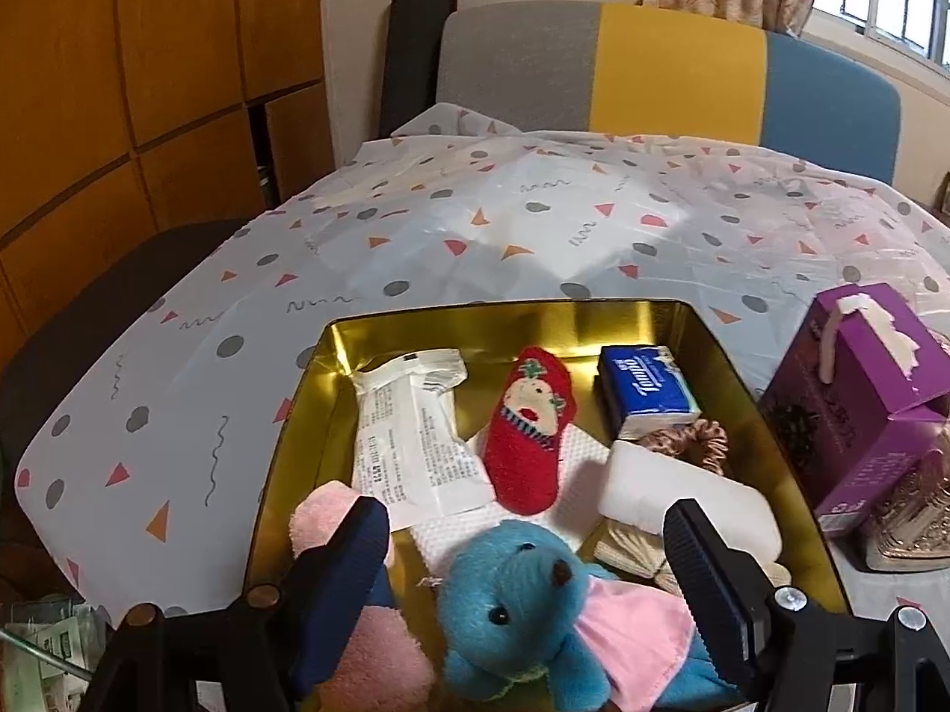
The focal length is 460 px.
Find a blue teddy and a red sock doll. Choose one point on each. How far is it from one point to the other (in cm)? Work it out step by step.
Blue teddy: at (522, 613), depth ≈ 16.0 cm
Red sock doll: at (533, 429), depth ≈ 25.9 cm
Gap across the image ≈ 6.1 cm
Depth gap = 25.9 - 16.0 = 9.9 cm
Total distance = sqrt(gap across the image^2 + depth gap^2) = sqrt(6.1^2 + 9.9^2) = 11.6 cm
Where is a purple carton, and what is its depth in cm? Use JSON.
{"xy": [865, 403], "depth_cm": 18.5}
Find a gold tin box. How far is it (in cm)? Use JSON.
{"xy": [679, 325], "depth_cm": 34.6}
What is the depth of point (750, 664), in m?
0.060
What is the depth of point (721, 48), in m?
0.747
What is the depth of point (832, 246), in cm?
56.4
